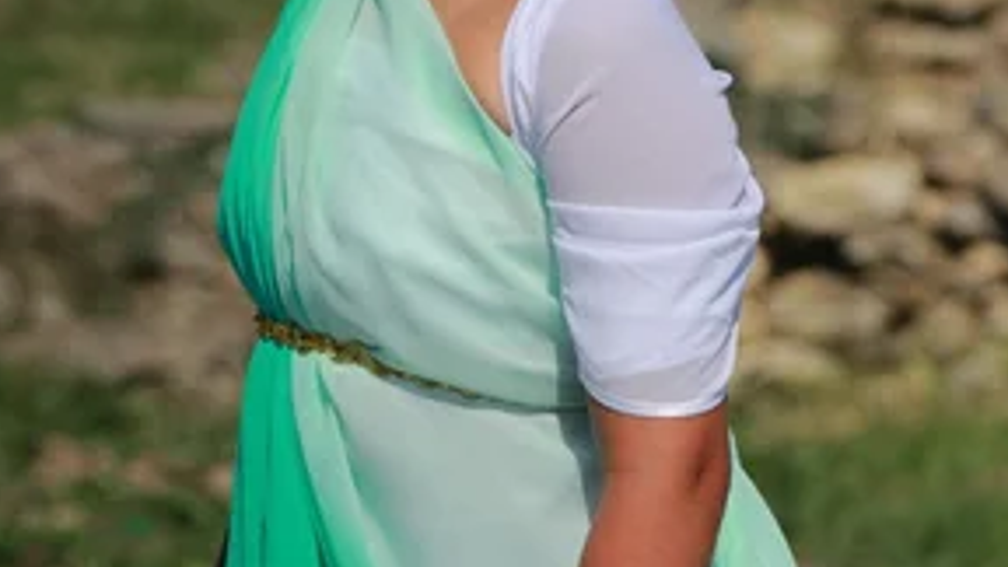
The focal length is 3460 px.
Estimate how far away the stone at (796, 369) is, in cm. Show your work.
Endpoints: (737, 364), (842, 370)
Real size ≈ 24.3 cm
Size in the image = √((842 - 737)² + (370 - 364)²) = 105 px
Distance = focal length × real size / size in the image = 3460 × 24.3 / 105 = 800.7 cm
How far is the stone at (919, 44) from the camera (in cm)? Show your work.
Endpoints: (865, 43), (986, 46)
Real size ≈ 34.4 cm
Size in the image = √((986 - 865)² + (46 - 43)²) = 121 px
Distance = focal length × real size / size in the image = 3460 × 34.4 / 121 = 983.7 cm
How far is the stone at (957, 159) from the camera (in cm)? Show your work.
Endpoints: (923, 157), (997, 157)
Real size ≈ 19.2 cm
Size in the image = 997 - 923 = 74 px
Distance = focal length × real size / size in the image = 3460 × 19.2 / 74 = 897.7 cm
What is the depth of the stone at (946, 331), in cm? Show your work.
Endpoints: (919, 351), (972, 311)
Real size ≈ 16.3 cm
Size in the image = √((972 - 919)² + (351 - 311)²) = 66 px
Distance = focal length × real size / size in the image = 3460 × 16.3 / 66 = 854.5 cm
